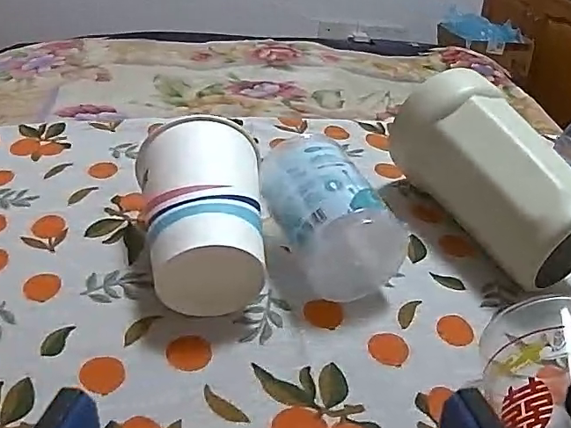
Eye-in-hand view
Would nudging the camera rightward bring the white paper cup at column 196, row 171 closer to the middle of the view?

no

With pixel x increasing to the right, is the image centre's x minus the white paper cup at column 196, row 171's x-coordinate positive or negative?

positive

